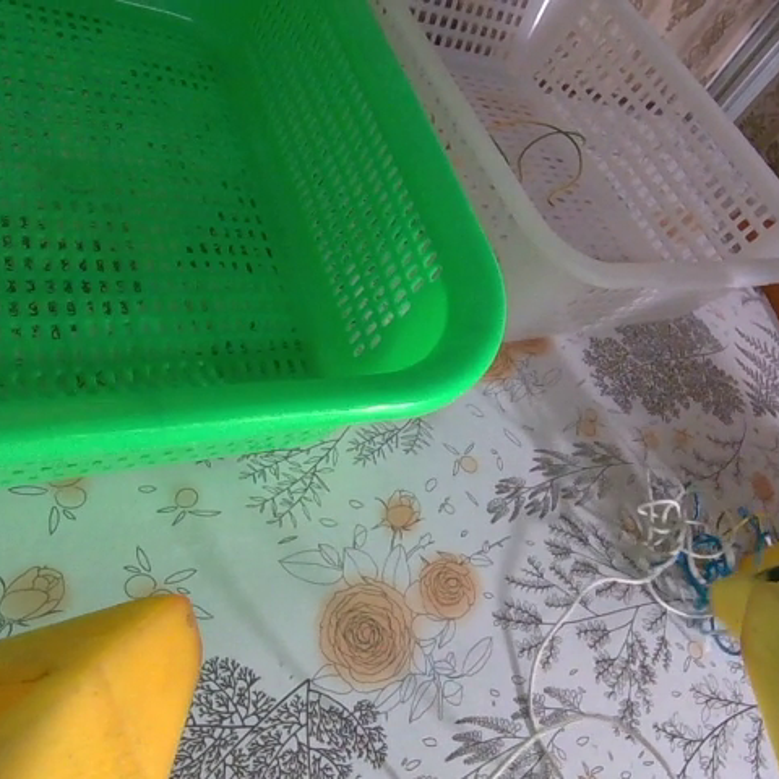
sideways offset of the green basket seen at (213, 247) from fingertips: left: 12 cm
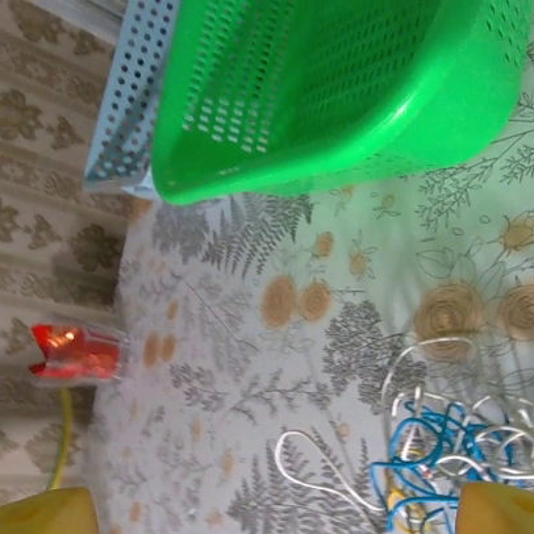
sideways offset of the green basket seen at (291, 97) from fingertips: right: 2 cm
